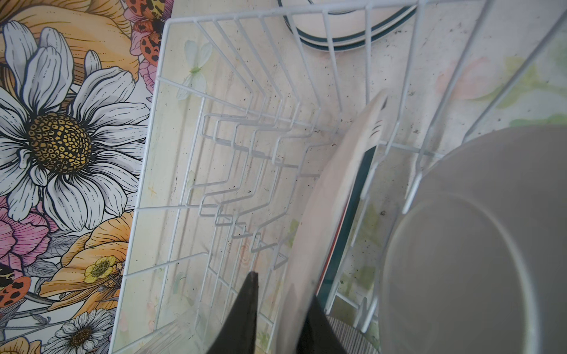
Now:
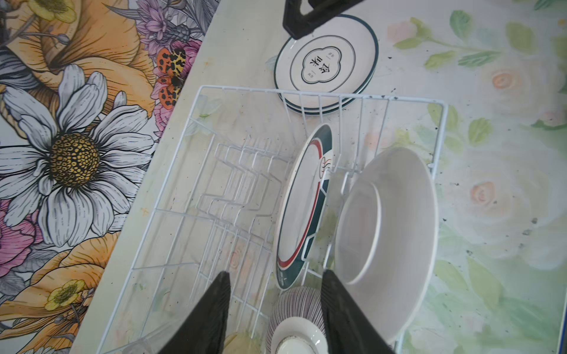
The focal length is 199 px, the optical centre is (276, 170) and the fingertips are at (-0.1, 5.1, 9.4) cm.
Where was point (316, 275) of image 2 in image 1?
[347, 301]
